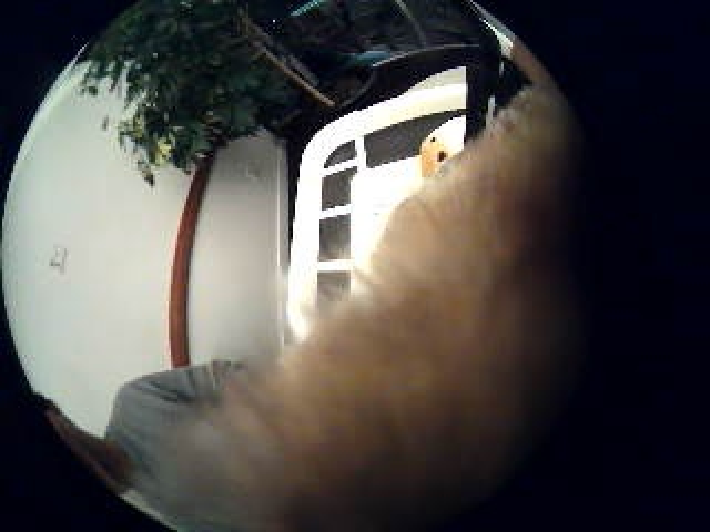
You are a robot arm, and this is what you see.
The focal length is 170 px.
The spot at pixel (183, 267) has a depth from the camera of 0.796 m.
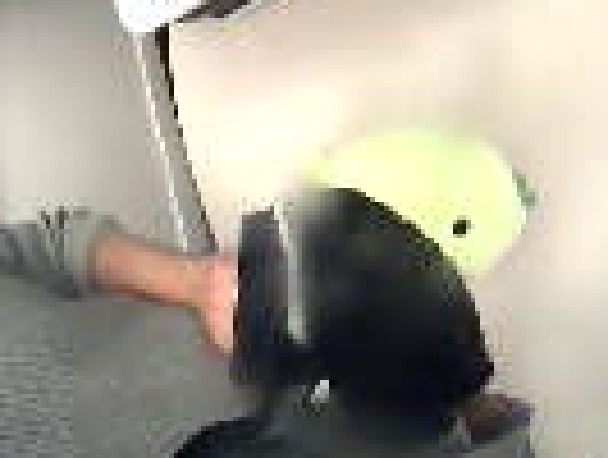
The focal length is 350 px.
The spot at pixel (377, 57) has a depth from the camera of 0.272 m.
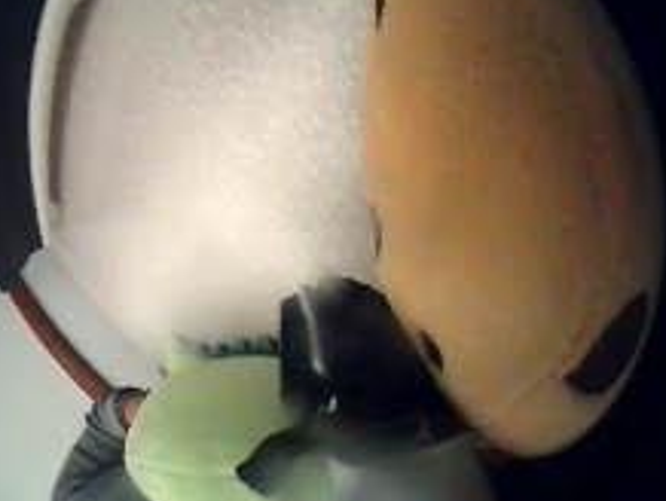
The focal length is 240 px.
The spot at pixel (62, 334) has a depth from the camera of 0.541 m.
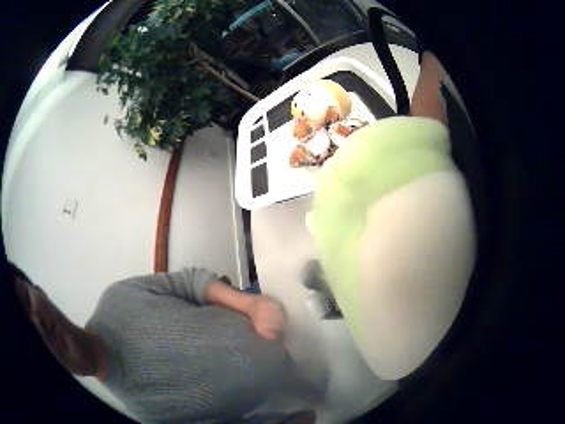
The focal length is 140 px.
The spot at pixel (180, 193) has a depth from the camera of 1.157 m.
